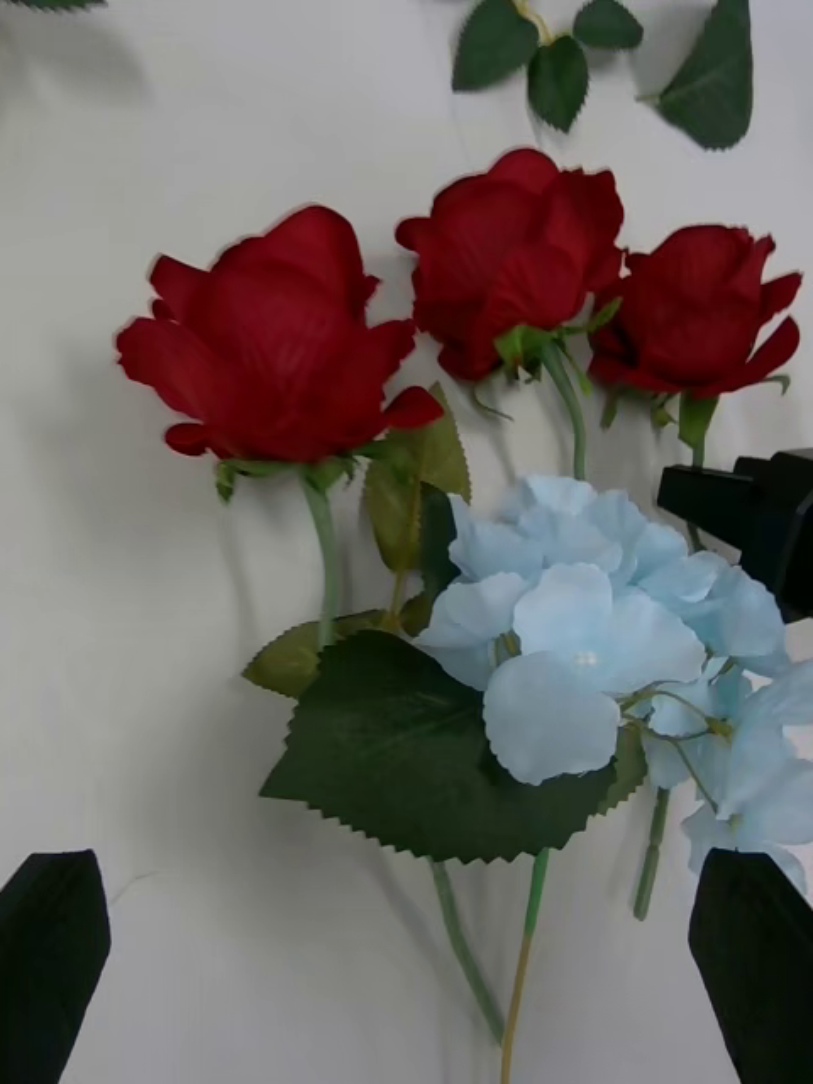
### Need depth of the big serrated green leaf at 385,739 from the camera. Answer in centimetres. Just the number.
18.3

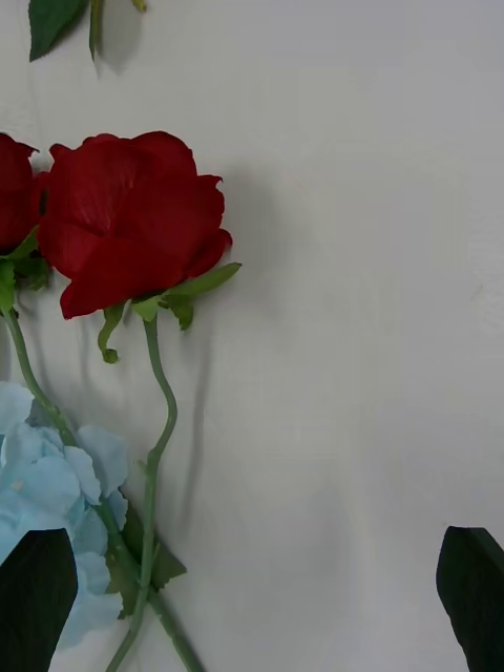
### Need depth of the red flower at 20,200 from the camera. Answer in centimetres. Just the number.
18.1

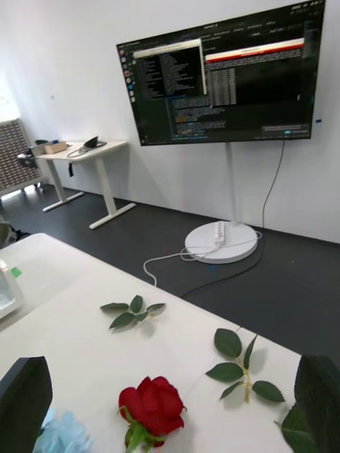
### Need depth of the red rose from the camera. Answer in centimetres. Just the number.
36.0

